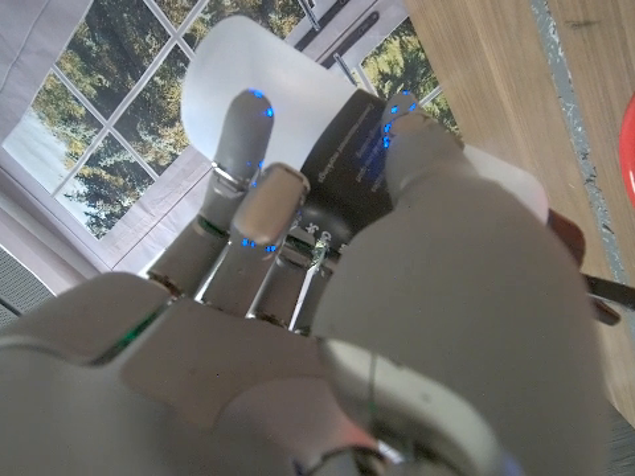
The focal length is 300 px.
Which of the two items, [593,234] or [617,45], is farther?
[593,234]

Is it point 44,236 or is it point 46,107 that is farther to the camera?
point 44,236

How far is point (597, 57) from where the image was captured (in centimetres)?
23.2

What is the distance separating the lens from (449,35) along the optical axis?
39.7cm

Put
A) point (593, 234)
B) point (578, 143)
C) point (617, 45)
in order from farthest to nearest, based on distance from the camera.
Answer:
point (593, 234), point (578, 143), point (617, 45)

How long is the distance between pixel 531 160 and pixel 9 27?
79.7 cm

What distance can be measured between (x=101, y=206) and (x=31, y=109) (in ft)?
0.626

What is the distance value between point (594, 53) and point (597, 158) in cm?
9.2

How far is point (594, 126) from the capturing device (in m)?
0.269

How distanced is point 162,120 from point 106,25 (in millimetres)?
146

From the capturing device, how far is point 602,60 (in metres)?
0.230

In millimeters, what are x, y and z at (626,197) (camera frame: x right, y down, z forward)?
(260, -31, 282)

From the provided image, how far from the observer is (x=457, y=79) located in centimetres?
44.3

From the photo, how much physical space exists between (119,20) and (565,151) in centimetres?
61.9

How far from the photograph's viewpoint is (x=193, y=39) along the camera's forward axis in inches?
18.35

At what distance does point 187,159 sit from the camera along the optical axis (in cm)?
53.8

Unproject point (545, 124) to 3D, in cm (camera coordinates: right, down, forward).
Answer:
(22.4, -10.4, 32.5)

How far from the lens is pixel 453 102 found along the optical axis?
19.65 inches

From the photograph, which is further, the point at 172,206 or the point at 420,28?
the point at 172,206

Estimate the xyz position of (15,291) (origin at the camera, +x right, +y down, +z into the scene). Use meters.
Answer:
(-1.237, 0.202, 1.080)

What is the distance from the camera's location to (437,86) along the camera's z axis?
1.686 ft

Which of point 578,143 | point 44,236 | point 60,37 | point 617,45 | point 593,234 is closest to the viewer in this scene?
point 617,45

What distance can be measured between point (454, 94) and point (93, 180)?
657 mm
